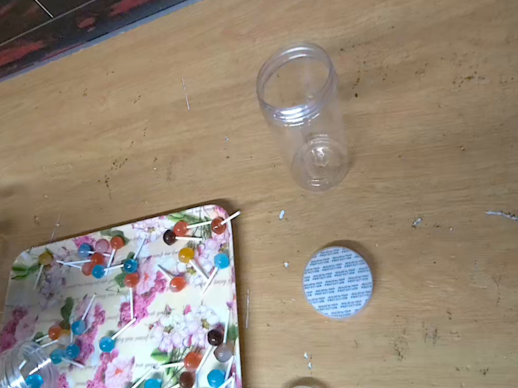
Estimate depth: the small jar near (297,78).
roughly 9.5 in
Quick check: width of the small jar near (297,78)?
roughly 1.9 in
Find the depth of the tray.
roughly 16.4 in
